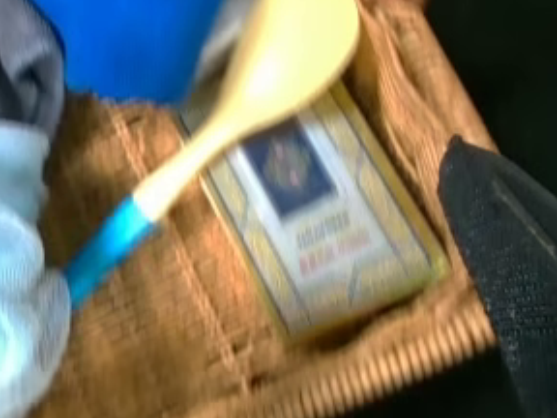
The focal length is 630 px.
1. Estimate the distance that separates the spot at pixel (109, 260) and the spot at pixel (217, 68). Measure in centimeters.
8.2cm
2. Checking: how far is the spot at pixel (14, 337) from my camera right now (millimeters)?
164mm
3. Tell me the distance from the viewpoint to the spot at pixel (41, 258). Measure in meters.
0.180m
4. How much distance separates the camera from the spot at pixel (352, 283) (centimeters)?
22.0cm
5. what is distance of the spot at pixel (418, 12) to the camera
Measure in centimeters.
18.9cm
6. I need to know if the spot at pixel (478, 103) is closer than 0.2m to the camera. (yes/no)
no
